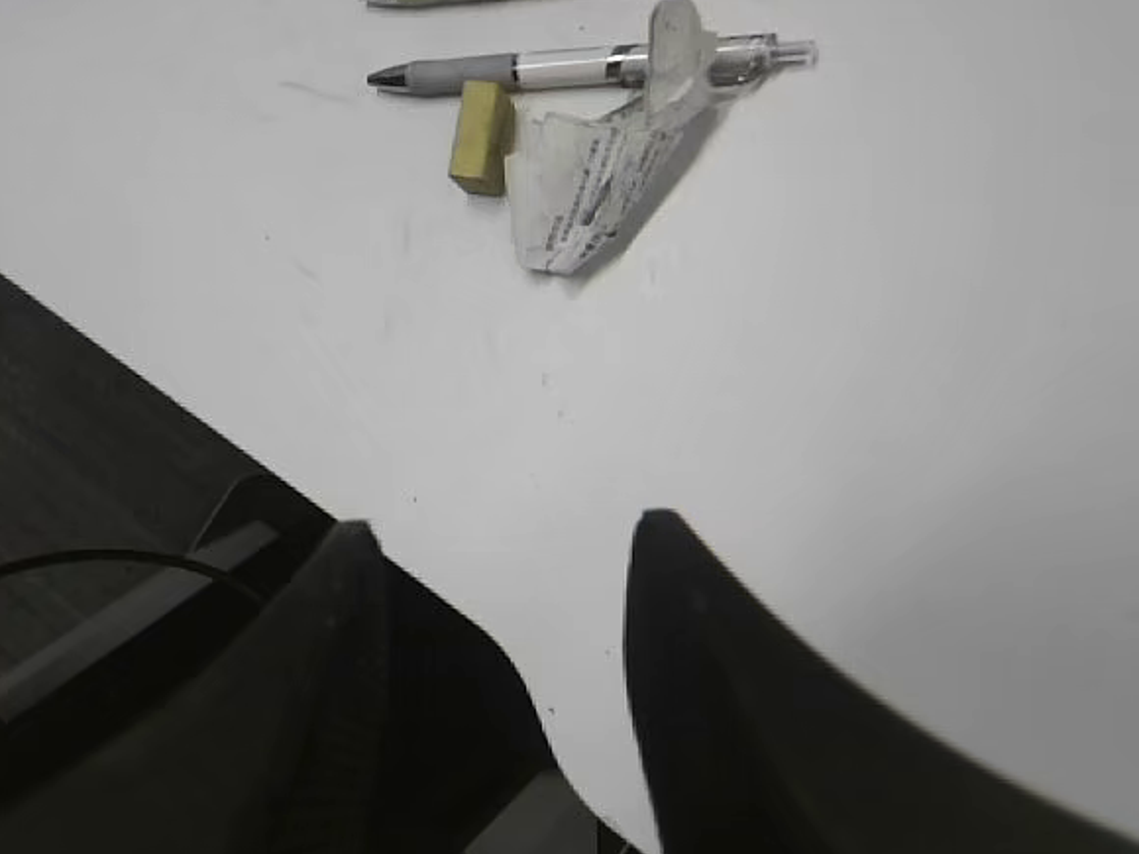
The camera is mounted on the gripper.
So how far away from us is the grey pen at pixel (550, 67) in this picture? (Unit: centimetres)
31.2 centimetres.
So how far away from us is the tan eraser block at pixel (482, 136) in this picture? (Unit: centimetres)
29.8 centimetres.
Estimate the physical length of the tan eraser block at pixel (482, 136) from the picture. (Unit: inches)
1.3 inches.
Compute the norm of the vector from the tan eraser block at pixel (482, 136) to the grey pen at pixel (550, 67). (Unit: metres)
0.036 metres.
